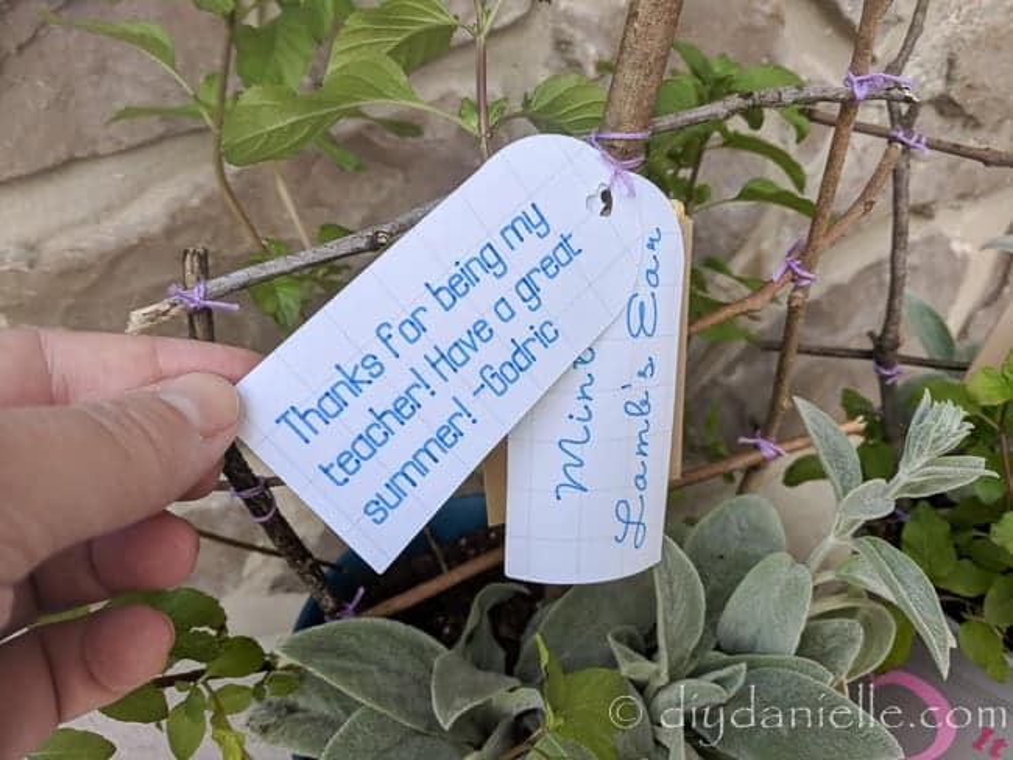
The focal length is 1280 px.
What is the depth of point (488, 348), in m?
0.326
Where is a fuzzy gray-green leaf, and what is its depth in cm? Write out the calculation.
Position in the image: (373, 665)
Edges: (295, 634), (430, 689)
Apparent size = √((430 − 295)² + (689 − 634)²) = 146 px
Physical size ≈ 4.5 cm
Depth = focal length × physical size / apparent size = 1280 × 4.5 / 146 = 39.5 cm
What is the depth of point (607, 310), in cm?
33.7
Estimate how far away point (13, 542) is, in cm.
28.7
